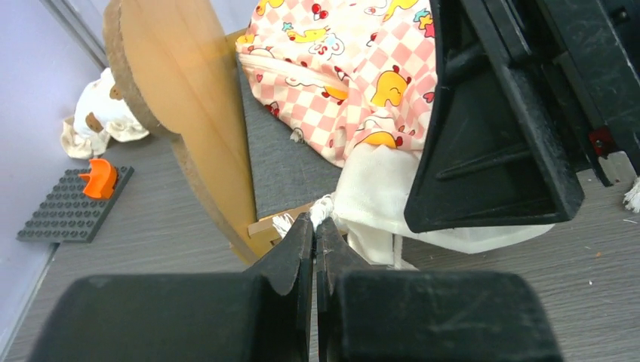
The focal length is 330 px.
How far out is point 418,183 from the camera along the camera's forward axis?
15.5cm

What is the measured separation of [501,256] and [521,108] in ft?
0.81

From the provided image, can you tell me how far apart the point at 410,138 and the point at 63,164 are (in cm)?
61.1

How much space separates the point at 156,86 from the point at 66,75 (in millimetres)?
596

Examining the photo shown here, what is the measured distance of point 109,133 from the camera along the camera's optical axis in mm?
525

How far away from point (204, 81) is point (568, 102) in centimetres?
26.3

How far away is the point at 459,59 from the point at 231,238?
7.33 inches

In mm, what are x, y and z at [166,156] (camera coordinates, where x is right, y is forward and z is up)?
(-240, 508, 42)

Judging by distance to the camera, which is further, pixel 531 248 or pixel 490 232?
pixel 531 248

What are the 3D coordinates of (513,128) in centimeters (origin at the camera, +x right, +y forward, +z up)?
(7.0, 11.6, 2.0)

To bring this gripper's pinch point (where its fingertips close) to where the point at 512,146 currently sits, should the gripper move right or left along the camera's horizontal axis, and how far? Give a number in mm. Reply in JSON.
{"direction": "right", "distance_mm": 73}

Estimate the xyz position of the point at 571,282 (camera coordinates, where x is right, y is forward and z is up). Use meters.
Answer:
(0.214, 0.274, -0.085)

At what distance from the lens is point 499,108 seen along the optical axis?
0.12m

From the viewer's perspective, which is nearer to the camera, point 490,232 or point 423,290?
point 423,290

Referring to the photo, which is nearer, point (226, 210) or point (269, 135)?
point (226, 210)

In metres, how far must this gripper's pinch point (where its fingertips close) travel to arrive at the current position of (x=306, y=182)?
0.17

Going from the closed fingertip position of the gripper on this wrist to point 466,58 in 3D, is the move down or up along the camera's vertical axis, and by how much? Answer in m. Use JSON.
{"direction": "up", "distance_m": 0.062}

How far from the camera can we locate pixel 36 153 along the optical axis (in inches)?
20.70

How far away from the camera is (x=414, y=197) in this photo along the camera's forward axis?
0.527ft

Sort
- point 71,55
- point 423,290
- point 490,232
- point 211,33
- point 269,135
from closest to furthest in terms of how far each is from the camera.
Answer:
1. point 423,290
2. point 490,232
3. point 269,135
4. point 211,33
5. point 71,55

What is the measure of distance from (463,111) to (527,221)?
0.05m

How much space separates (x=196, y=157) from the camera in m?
0.21

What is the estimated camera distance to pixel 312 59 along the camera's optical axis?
1.085 feet

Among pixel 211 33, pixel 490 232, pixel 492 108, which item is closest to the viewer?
pixel 492 108

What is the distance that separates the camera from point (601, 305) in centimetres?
26.0

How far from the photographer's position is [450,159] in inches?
5.52

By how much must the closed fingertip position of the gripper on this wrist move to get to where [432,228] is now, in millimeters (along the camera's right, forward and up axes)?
(57, 9, -4)
